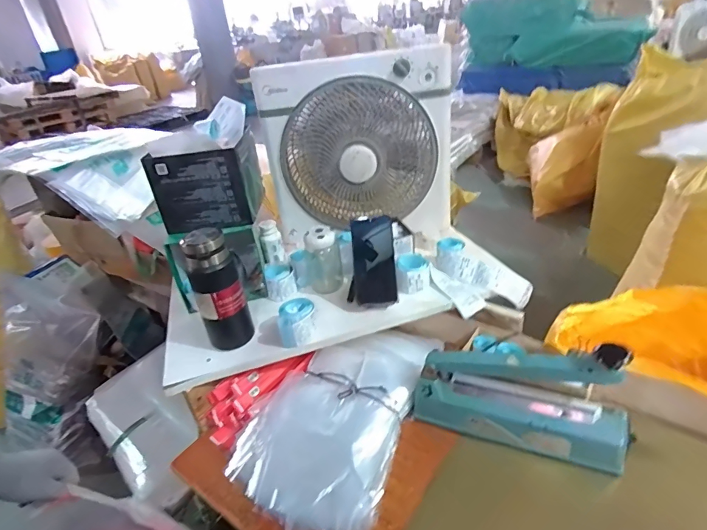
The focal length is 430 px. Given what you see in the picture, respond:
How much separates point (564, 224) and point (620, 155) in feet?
2.29

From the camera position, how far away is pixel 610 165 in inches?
65.98

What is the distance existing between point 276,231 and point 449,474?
58.3cm

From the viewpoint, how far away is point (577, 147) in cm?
215.2

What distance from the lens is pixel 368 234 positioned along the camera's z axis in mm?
806

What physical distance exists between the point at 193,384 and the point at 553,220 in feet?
7.02

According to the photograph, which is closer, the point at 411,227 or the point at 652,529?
the point at 652,529

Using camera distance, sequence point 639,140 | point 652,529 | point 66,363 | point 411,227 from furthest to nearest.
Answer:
1. point 639,140
2. point 66,363
3. point 411,227
4. point 652,529

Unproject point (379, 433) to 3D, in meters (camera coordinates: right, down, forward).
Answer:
(0.039, 0.262, 0.664)

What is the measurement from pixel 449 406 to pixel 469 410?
0.102ft

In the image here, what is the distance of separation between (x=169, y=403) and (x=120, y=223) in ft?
2.00

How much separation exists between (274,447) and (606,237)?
1667 mm

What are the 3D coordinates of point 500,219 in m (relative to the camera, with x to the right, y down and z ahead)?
(0.815, -0.255, 2.385)

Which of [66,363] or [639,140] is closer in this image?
[66,363]

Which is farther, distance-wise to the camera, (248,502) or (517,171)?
(517,171)

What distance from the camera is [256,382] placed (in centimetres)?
76.7

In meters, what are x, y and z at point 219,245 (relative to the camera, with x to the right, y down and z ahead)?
(-0.216, -0.032, 0.683)

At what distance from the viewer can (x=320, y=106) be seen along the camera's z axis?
88.1cm

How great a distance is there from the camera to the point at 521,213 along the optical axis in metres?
2.37

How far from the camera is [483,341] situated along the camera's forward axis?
811 mm

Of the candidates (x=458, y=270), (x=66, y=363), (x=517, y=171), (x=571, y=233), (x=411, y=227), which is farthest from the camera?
(x=517, y=171)

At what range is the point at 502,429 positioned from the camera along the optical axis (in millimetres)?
661

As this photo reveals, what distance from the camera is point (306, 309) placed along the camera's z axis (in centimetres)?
75.5
